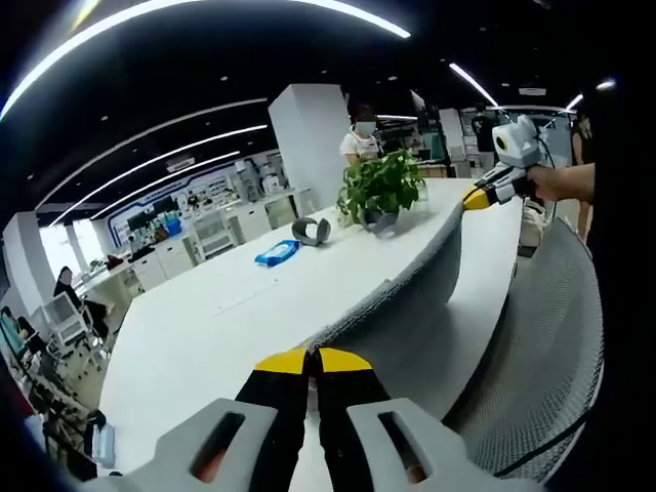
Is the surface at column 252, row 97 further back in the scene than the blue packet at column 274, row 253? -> yes
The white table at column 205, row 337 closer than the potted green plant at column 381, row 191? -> yes
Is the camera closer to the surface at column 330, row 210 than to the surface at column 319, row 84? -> yes
